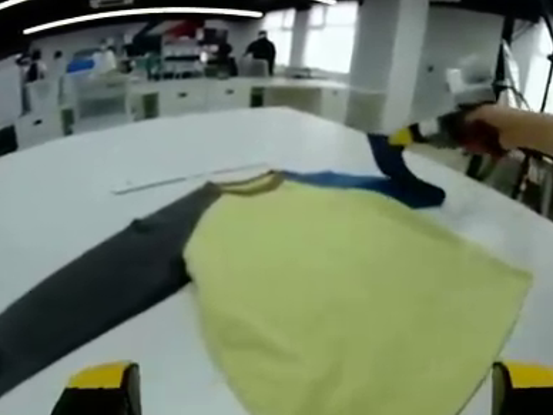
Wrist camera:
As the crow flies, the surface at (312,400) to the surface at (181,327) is 12 centimeters.
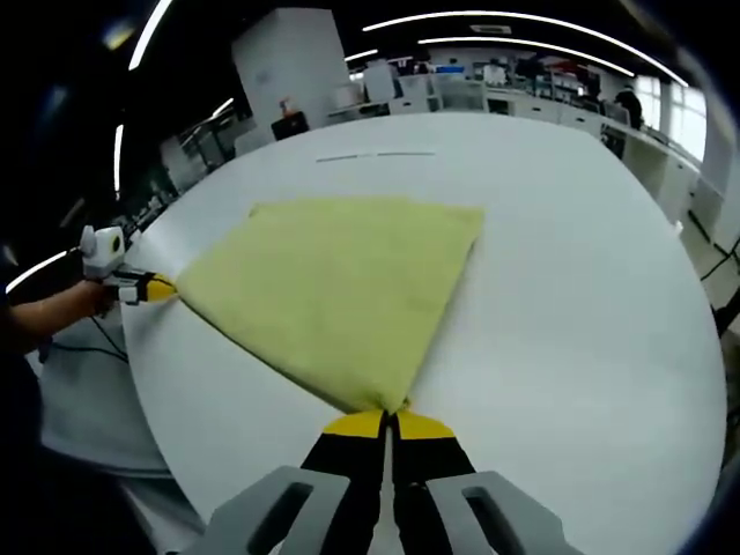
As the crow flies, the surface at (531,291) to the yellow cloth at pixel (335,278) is 16 centimeters.
